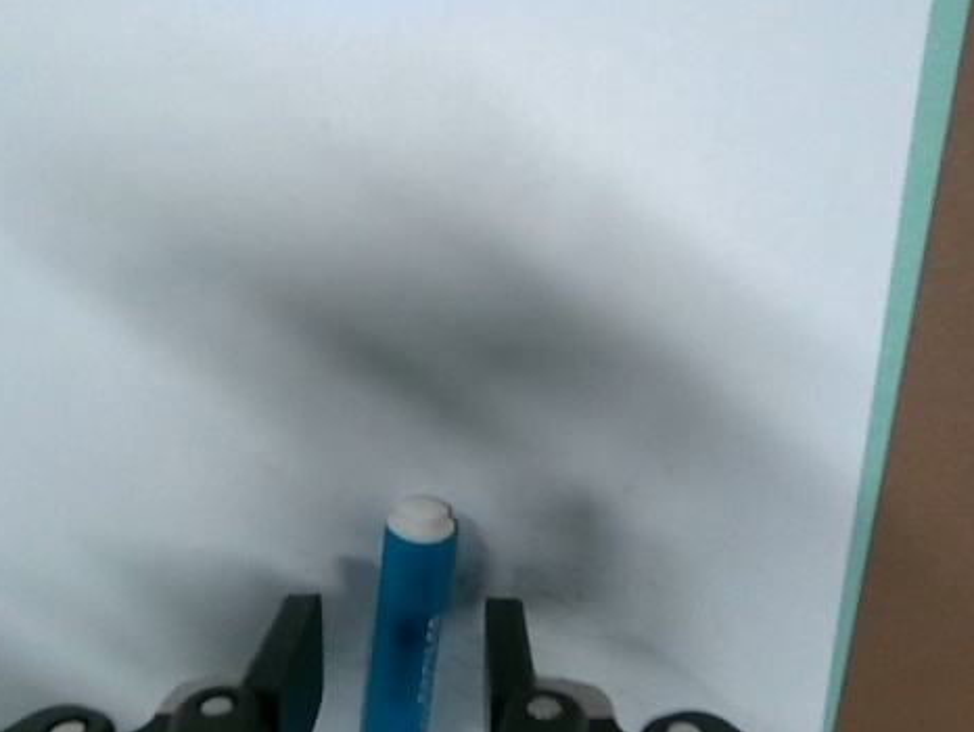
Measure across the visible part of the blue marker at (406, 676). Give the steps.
Physical span ≈ 1.4 cm
Opposite edges: (369, 672), (431, 680)
Span in the image = sqrt((431 - 369)^2 + (680 - 672)^2) = 63 px
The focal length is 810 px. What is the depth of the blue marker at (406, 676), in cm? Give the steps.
Distance = focal length * physical span / span in the image = 810 * 1.4 / 63 = 18.0 cm
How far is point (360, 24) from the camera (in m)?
0.172
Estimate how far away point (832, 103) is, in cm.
17.0
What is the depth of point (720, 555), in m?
0.189
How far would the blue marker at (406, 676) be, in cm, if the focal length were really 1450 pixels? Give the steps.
Distance = focal length * physical span / span in the image = 1450 * 1.4 / 63 = 32.2 cm
